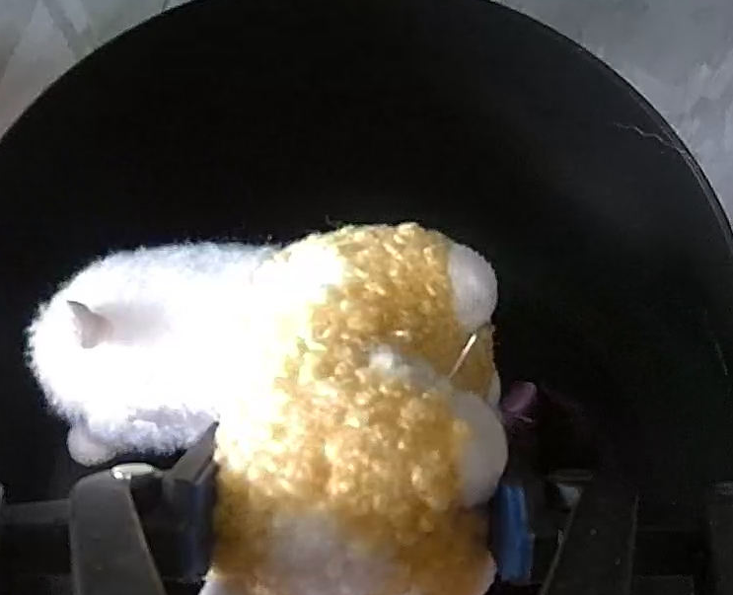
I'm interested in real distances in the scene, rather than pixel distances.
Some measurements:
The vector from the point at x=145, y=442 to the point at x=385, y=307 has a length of 63mm.
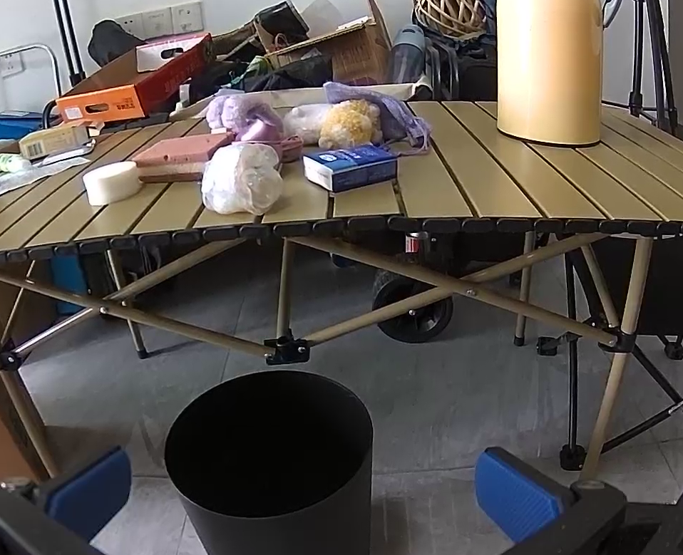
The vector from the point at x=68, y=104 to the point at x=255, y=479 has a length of 848mm.
